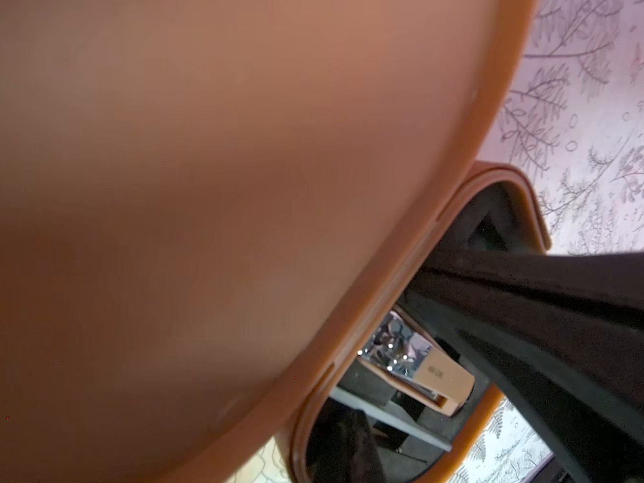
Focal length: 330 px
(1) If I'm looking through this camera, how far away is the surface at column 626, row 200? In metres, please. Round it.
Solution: ~0.19 m.
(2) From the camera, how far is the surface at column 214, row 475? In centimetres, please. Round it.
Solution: ~8 cm.
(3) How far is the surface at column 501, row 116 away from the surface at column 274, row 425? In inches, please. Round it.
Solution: ~4 in.
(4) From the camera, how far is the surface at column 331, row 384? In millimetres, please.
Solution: ~84 mm.
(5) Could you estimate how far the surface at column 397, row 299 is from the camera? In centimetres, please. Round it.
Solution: ~9 cm.
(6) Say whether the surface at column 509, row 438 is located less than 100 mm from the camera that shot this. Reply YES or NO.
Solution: NO.
